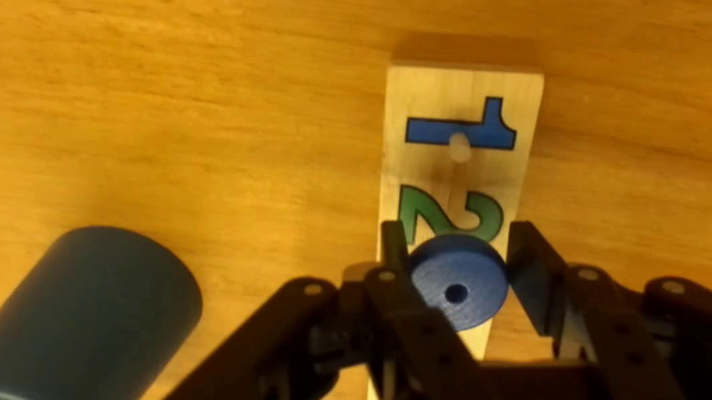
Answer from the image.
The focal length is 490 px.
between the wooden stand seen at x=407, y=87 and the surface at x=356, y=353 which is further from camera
wooden stand seen at x=407, y=87
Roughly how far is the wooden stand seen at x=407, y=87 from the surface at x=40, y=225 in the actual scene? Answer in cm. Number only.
18.2
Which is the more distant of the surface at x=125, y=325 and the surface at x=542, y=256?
surface at x=125, y=325
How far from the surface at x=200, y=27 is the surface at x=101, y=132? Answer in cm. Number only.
6.5
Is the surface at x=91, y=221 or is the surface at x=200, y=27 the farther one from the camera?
surface at x=91, y=221
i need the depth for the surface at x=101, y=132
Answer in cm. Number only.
20.4
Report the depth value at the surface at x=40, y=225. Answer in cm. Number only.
23.2
